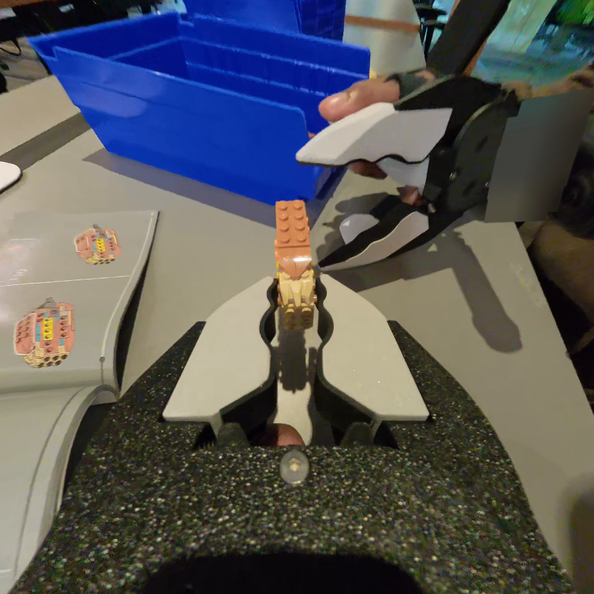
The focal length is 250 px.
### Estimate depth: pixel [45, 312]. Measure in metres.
The camera is 0.175 metres from pixel [45, 312].

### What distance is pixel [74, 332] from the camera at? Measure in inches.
It's roughly 6.5 inches from the lens.

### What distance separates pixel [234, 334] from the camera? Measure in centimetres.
8.8 centimetres.

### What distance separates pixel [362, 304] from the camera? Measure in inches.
I'd estimate 4.1 inches.

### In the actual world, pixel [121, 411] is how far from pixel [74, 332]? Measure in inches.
Approximately 5.7 inches.

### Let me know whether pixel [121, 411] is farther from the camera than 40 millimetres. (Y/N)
Y

